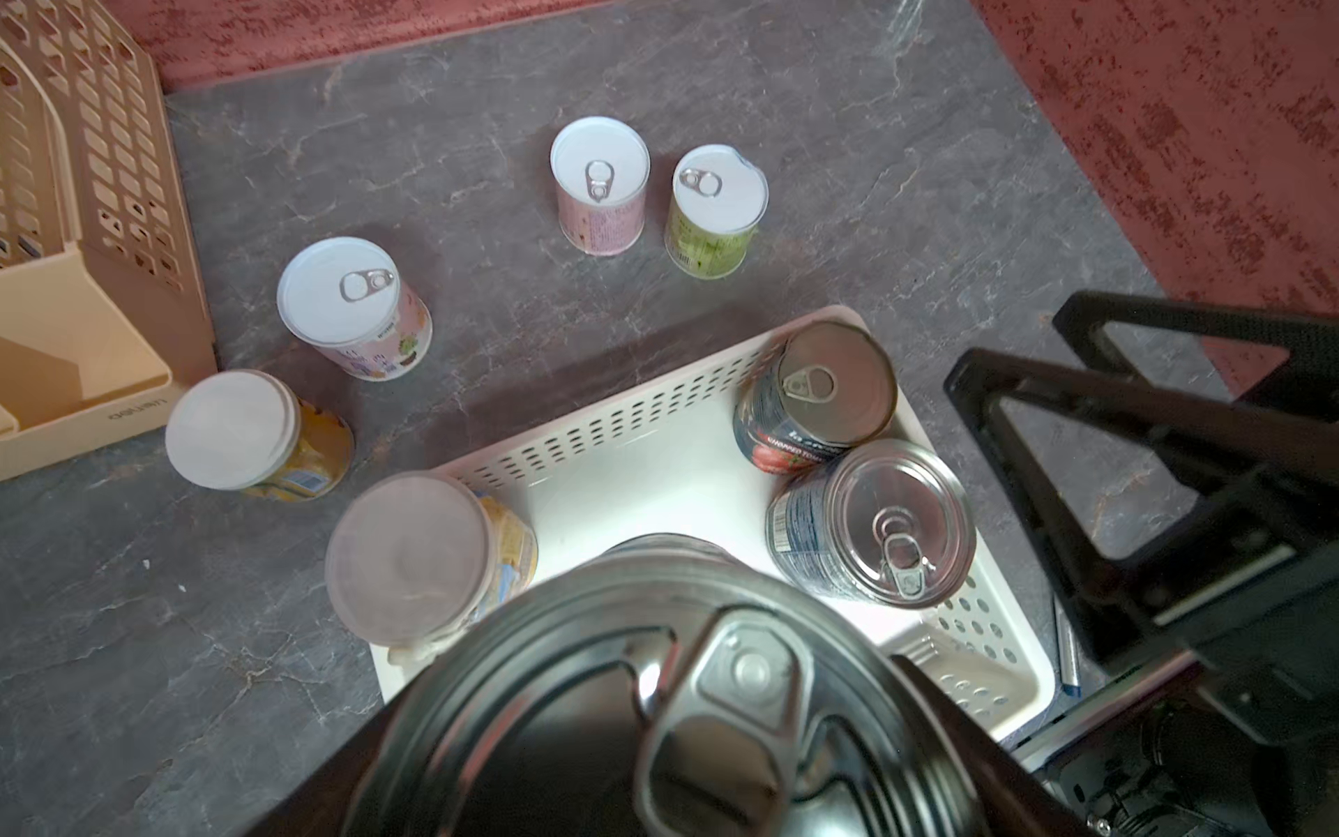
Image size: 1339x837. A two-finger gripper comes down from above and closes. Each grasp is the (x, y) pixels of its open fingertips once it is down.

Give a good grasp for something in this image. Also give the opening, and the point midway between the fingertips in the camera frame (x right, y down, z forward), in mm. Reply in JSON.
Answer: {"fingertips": [[661, 199], [764, 234]], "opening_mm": 90, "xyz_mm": [41, -155, 393]}

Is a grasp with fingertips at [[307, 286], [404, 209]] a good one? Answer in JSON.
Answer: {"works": false, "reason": "finger_hits_object"}

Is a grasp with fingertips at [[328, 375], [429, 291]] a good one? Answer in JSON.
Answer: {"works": true}

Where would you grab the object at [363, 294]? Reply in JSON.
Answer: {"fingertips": [[310, 359], [412, 273]]}

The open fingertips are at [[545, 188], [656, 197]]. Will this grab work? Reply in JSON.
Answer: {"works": true}

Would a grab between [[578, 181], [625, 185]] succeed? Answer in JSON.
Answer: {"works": false, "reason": "too_narrow"}

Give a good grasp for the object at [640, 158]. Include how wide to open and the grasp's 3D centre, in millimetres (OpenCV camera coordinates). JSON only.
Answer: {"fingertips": [[545, 188], [656, 190]], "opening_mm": 90, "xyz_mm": [-51, -173, 386]}

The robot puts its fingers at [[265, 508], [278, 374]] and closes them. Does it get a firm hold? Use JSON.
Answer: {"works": true}

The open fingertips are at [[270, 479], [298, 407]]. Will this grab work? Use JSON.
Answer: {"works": false, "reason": "too_narrow"}

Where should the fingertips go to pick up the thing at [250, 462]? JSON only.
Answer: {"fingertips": [[227, 510], [303, 373]]}

